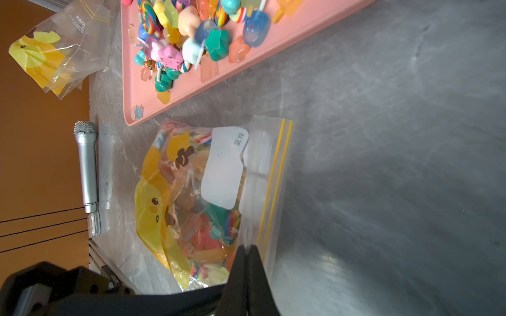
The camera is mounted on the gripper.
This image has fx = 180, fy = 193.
(1) Checking alignment with the ziploc bag located at x=219, y=170: does the arm go left or right? Format: JSON
Solution: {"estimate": "left"}
(2) fingertips to the ziploc bag located at x=219, y=170, forward component along the approach axis only in millimetres? A rough figure will do. Format: JSON
Solution: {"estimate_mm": 53}
(3) How far up or down in the gripper frame must the TCP shift to be aligned with the ziploc bag located at x=219, y=170 in millimetres? A rough figure will do. Format: JSON Positive means up.
Solution: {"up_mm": 17}
